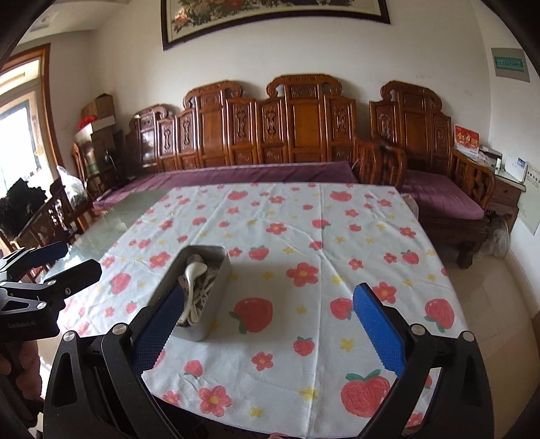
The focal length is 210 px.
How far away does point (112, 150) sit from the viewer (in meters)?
1.472

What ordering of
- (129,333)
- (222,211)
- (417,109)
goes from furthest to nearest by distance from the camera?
1. (417,109)
2. (222,211)
3. (129,333)

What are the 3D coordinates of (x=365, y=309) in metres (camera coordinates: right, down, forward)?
(0.054, 0.045, 0.100)

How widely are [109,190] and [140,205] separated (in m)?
1.035

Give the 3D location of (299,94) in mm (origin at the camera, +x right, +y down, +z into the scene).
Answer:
(211, -918, 1209)

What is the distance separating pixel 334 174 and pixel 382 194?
0.473m

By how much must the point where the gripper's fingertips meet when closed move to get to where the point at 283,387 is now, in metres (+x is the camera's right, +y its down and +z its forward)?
(0.021, 0.204, 0.117)

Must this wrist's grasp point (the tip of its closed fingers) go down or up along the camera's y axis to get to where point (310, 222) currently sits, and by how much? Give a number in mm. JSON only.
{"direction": "up", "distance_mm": 54}

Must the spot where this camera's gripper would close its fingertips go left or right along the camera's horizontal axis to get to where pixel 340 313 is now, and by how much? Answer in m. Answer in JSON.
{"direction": "right", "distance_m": 0.130}

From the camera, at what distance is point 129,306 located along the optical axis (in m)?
0.386

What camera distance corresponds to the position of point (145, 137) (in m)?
1.586

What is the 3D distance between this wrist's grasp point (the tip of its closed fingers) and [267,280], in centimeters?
31.4

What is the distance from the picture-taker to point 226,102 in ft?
4.359

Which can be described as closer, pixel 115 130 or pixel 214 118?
pixel 214 118

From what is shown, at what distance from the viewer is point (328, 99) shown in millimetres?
1174

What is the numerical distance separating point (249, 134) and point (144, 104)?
3.813 feet

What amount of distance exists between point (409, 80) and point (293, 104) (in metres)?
0.927

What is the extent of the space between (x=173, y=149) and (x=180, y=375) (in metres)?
1.731

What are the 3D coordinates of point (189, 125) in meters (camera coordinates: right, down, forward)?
(-0.644, -0.837, 1.461)

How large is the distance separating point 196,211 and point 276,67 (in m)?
1.214

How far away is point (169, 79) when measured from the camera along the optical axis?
130.5cm

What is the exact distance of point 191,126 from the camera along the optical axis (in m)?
1.464

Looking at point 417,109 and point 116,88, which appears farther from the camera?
point 116,88

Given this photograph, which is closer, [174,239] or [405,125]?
[174,239]

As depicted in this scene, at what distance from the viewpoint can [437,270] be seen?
1.225 ft

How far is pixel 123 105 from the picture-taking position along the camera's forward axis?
58.12 inches

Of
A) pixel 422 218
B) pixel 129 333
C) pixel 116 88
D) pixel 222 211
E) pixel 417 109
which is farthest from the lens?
pixel 116 88
